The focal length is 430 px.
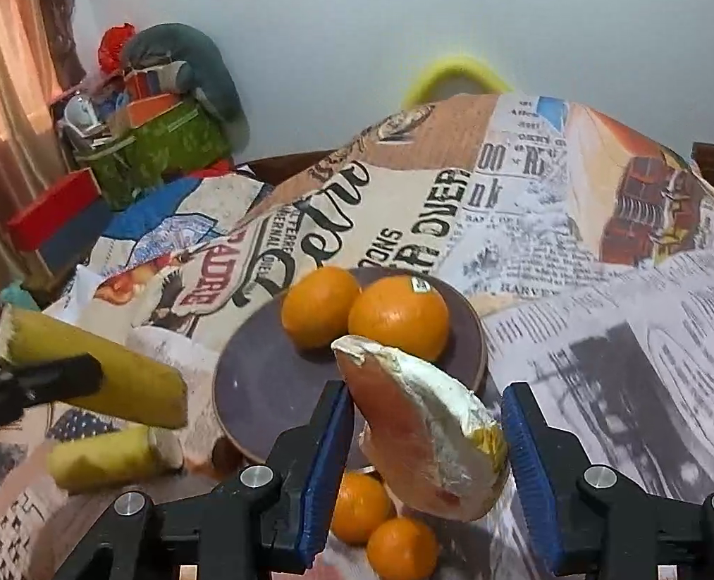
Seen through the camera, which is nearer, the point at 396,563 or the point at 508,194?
the point at 396,563

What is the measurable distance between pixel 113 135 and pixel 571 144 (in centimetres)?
161.5

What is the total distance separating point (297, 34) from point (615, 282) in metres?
1.504

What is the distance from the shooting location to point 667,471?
192 mm

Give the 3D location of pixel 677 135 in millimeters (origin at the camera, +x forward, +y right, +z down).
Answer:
(1135, 1082, -545)

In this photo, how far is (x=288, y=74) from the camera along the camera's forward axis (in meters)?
1.526

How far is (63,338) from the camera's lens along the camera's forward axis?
170 mm

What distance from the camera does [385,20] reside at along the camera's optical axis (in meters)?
1.275

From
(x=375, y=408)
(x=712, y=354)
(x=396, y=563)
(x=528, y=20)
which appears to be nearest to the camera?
(x=375, y=408)

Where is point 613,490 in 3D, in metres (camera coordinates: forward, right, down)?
(0.064, 0.046, 0.038)

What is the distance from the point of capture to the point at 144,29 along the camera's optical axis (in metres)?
1.564

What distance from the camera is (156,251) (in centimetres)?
93.0

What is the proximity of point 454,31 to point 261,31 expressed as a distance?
73.1 cm

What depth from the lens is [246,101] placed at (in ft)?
5.446

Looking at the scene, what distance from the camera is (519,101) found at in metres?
0.604

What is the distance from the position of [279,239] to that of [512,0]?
1180 mm

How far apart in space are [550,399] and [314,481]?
21.0 centimetres

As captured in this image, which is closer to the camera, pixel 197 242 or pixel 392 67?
pixel 197 242

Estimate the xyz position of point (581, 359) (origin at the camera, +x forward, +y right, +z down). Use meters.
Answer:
(0.260, 0.147, 0.047)

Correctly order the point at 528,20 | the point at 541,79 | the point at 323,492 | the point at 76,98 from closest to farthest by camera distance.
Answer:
the point at 323,492
the point at 528,20
the point at 541,79
the point at 76,98

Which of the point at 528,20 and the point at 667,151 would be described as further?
the point at 528,20

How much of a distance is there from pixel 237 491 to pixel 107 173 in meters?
1.847

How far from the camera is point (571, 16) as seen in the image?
3.427ft
